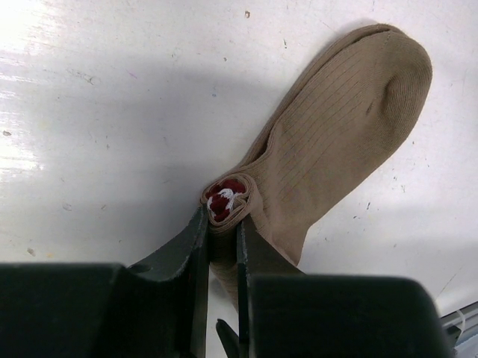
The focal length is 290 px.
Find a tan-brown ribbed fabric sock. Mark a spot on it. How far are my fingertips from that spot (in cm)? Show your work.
Where the fingertips would meet: pixel (226, 215), depth ≈ 14.9 cm
Tan-brown ribbed fabric sock: pixel (351, 110), depth ≈ 17.8 cm
Forward = object depth − fingertip depth = 17.8 − 14.9 = 2.9 cm
Right of the fingertips ≈ 7.5 cm
Down from the fingertips ≈ -6.1 cm
Straight-line distance = √(forward² + right² + down²) = √(2.9² + 7.5² + (-6.1)²) = 10.1 cm
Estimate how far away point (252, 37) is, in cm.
14.0
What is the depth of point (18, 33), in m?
0.10
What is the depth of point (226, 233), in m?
0.14
